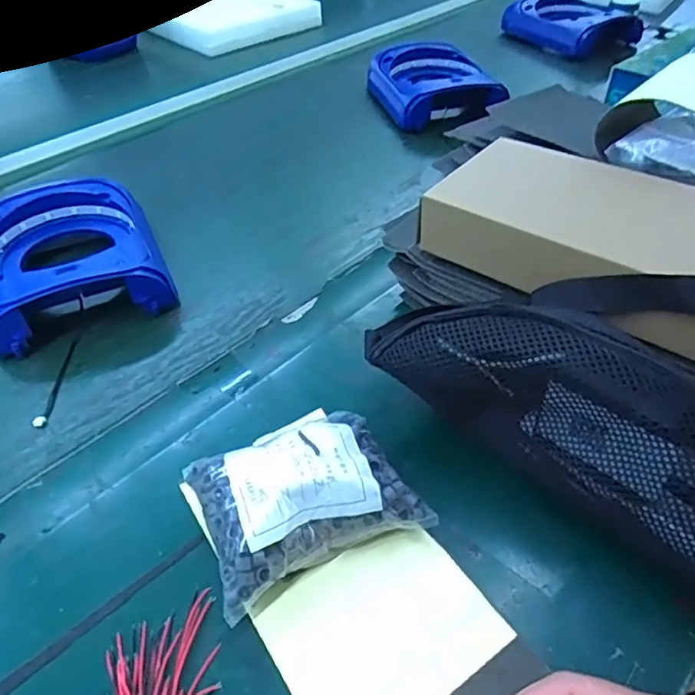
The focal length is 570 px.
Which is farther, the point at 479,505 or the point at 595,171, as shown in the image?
the point at 595,171

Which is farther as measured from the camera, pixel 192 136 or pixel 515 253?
pixel 192 136

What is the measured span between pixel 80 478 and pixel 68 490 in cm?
1.1

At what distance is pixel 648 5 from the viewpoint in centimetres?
112.0

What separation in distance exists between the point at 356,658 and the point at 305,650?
0.097ft

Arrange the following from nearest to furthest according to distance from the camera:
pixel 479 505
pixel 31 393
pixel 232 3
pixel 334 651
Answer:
pixel 334 651 < pixel 479 505 < pixel 31 393 < pixel 232 3

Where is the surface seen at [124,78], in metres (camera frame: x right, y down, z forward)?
(-0.418, -0.504, 1.074)

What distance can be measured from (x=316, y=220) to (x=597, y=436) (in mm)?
434

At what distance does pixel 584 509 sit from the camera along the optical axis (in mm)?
357

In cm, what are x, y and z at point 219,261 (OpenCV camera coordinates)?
(-13.8, -9.3, 61.5)

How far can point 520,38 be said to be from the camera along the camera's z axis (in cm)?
104.5

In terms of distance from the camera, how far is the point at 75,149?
78.8 cm

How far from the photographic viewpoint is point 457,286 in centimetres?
50.2

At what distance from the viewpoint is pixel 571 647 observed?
32.4 centimetres

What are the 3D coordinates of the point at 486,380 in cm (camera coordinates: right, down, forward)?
(9.1, 2.2, 37.4)

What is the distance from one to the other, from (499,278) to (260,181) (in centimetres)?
40.7

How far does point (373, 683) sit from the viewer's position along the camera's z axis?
0.32m

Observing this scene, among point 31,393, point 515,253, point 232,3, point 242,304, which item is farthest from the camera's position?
point 232,3

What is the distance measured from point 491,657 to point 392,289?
33.8 centimetres

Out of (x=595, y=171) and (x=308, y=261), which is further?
(x=308, y=261)

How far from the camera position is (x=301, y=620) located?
34.6 cm

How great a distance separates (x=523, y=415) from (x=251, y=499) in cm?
17.9

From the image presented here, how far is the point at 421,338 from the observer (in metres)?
0.39
